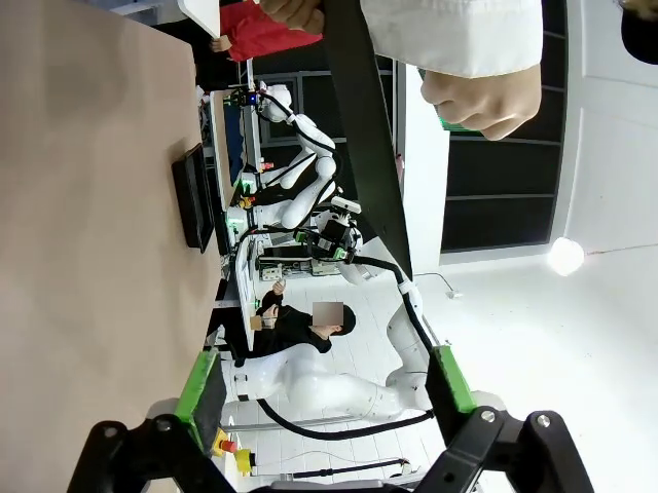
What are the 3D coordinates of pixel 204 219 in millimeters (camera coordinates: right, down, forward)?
(-261, -69, 753)

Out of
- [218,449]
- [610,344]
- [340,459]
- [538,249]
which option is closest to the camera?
[218,449]

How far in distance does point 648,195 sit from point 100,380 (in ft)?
18.229

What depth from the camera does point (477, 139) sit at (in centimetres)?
482.8

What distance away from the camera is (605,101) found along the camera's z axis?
155.53 inches

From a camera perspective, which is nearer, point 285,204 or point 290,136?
point 285,204

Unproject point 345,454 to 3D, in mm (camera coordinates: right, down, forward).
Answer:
(162, 1868, 3088)

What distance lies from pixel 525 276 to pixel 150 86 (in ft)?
18.536

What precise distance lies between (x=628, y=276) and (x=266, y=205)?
201.95 inches

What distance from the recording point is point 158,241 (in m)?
0.521

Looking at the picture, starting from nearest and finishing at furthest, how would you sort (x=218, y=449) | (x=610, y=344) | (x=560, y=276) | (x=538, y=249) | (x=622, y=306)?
(x=218, y=449), (x=610, y=344), (x=622, y=306), (x=560, y=276), (x=538, y=249)

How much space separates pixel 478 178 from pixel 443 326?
2268mm

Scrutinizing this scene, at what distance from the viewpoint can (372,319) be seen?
467.6cm

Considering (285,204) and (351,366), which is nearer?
(285,204)

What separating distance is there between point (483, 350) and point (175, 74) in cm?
416.9

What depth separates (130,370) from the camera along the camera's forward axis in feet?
1.208

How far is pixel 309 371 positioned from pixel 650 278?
205.81 inches

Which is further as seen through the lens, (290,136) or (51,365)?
(290,136)

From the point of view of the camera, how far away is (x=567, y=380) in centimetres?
332.0

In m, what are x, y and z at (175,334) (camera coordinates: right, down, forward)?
(-0.243, 0.131, 0.548)

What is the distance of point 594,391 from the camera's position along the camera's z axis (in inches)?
122.12

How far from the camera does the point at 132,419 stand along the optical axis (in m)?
0.348

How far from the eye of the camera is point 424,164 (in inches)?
187.38
